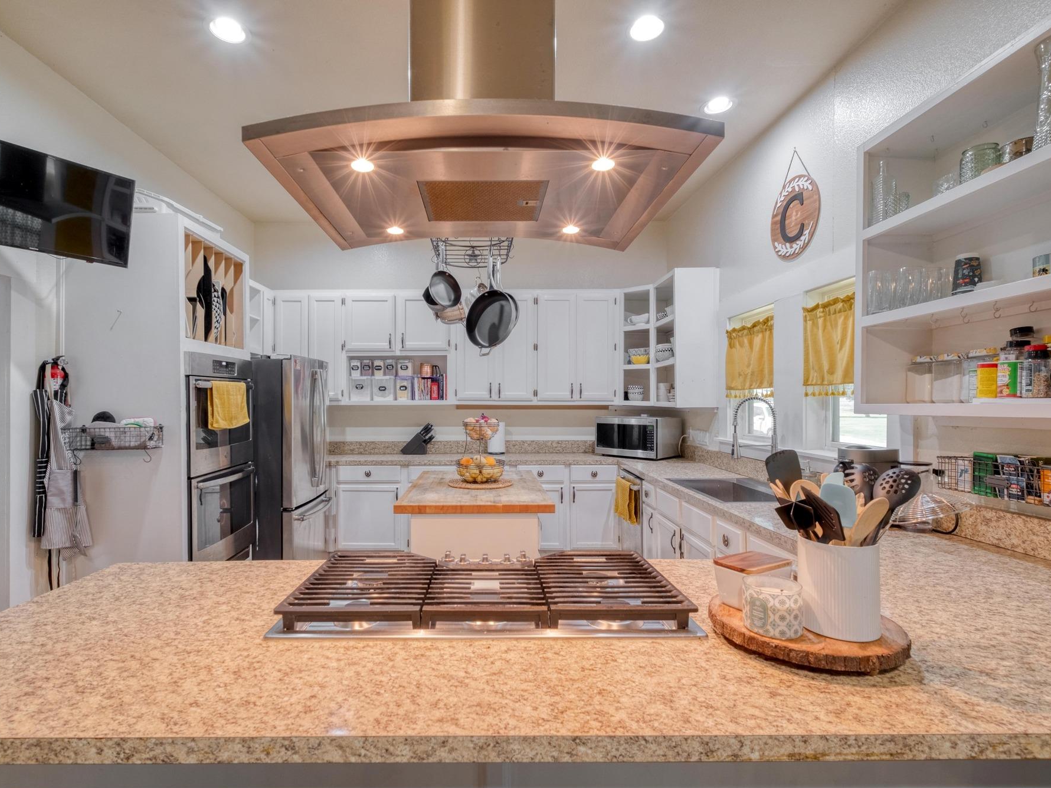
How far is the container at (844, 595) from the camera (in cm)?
100.7
